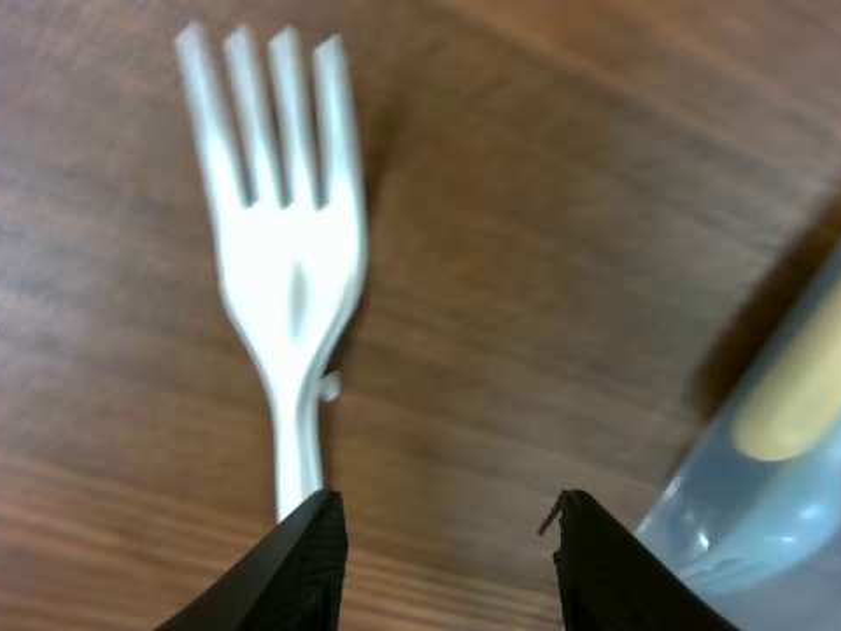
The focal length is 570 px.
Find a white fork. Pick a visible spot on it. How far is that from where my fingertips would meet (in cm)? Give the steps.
Where the fingertips would meet: pixel (450, 518), depth ≈ 9.5 cm
White fork: pixel (289, 226), depth ≈ 10.9 cm
Ahead = object depth - fingertip depth = 10.9 - 9.5 = 1.4 cm
Right of the fingertips ≈ -3.1 cm
Down from the fingertips ≈ -5.1 cm
Distance = √(ahead² + right² + down²) = √(1.4² + (-3.1)² + (-5.1)²) = 6.1 cm
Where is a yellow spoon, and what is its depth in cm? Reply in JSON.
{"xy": [831, 358], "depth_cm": 12.4}
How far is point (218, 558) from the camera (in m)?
0.14
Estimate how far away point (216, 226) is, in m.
0.11
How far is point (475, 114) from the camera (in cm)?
10.5
